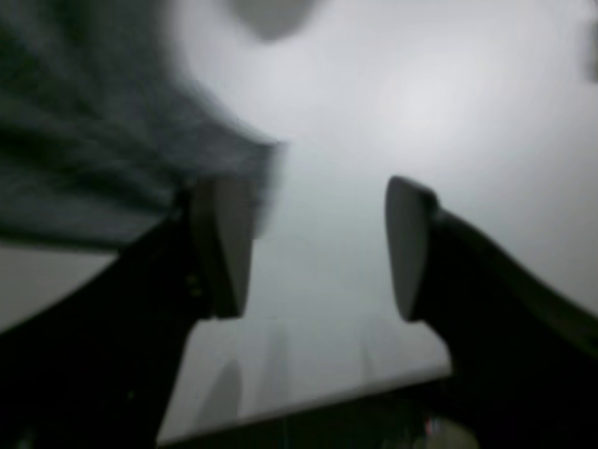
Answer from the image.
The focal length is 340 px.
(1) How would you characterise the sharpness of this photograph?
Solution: The photograph is noticeably blurry, with soft edges throughout.
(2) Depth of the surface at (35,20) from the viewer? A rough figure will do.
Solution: Roughly 178 millimeters.
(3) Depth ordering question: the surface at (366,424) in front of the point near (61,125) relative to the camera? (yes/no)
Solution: No.
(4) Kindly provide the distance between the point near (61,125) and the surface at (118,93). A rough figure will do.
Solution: Roughly 33 millimeters.
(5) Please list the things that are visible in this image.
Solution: Dark gripper fingers, dark grey fabric, pale surface
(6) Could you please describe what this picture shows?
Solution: Two dark gripper fingers are held open above a pale surface, with a piece of dark grey, fabric-like material lying at the upper left.
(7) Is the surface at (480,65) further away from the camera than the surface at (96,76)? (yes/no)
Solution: Yes.
